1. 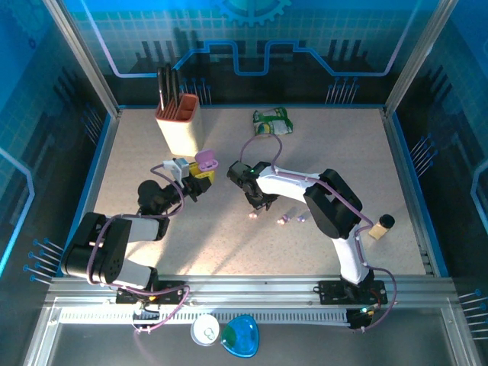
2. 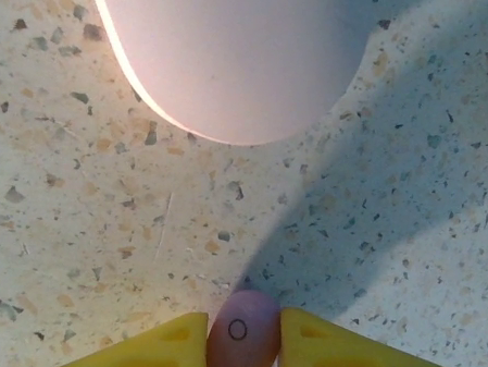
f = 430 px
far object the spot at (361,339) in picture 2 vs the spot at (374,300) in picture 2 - The spot at (374,300) in picture 2
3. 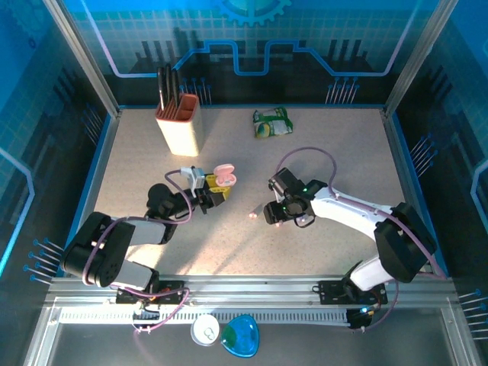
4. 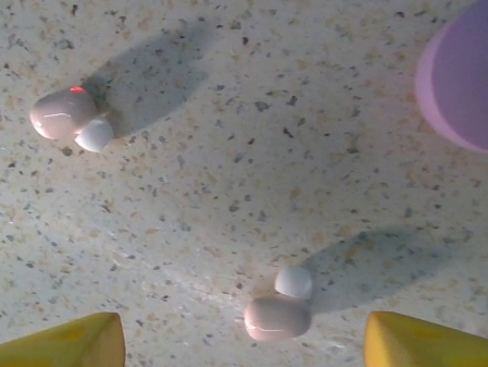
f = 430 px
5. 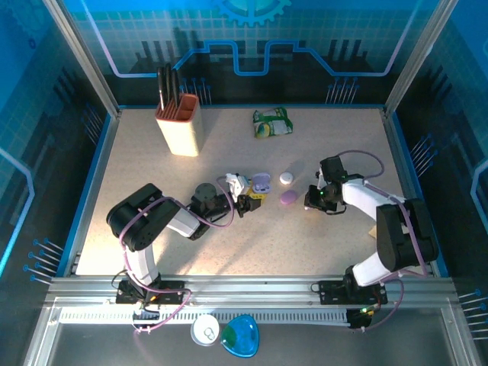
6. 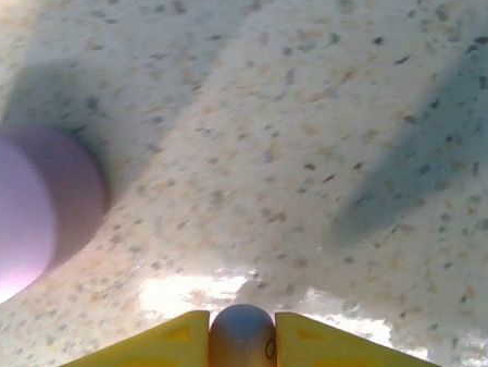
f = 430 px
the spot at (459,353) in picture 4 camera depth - 71 mm
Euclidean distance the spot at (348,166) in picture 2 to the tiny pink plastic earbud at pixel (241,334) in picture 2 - 45 mm
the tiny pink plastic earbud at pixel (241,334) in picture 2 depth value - 86 mm
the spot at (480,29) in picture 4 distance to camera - 101 mm
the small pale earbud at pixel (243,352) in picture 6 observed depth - 85 mm
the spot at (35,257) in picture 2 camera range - 81 mm
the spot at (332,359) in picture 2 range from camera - 71 mm
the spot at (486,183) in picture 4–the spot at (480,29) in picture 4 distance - 49 mm
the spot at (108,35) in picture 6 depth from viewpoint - 106 mm
